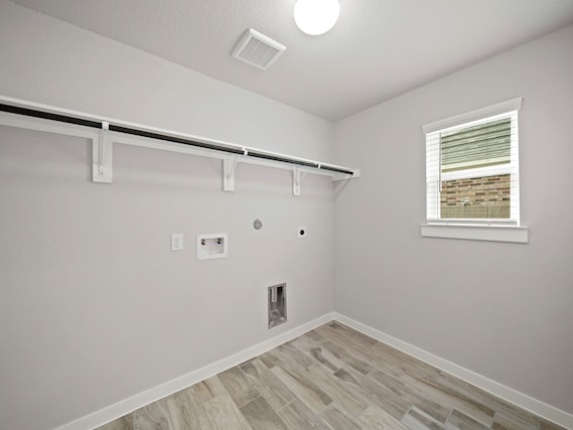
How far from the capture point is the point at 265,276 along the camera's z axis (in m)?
2.21

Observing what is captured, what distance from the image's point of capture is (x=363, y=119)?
2.49m

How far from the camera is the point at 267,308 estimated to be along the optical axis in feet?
7.27

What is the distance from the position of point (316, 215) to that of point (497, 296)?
165 centimetres

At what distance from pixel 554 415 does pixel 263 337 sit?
2030 millimetres

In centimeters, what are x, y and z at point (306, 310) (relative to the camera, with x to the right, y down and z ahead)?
(23, 105, 255)

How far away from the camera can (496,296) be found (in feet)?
5.36

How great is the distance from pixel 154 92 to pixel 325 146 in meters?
1.77

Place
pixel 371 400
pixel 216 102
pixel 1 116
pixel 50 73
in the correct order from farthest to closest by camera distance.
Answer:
pixel 216 102 → pixel 371 400 → pixel 50 73 → pixel 1 116

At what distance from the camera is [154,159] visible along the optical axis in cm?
163

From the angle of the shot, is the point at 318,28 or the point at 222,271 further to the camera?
the point at 222,271

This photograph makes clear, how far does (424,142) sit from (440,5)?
1.00m

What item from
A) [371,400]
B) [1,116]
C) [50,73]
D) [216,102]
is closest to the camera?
[1,116]

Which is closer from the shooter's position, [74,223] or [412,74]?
[74,223]

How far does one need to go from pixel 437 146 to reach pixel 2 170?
287cm

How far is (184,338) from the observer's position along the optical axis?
1763 millimetres

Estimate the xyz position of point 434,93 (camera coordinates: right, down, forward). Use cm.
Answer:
(126, -103, 194)

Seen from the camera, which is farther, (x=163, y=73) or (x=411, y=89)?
(x=411, y=89)

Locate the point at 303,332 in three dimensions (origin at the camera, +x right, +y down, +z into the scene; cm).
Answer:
(19, 126, 249)

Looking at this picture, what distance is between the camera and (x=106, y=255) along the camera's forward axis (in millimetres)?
1477

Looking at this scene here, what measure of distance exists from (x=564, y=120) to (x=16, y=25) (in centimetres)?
314

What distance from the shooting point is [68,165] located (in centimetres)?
137

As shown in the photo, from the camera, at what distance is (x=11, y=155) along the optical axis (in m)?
1.25
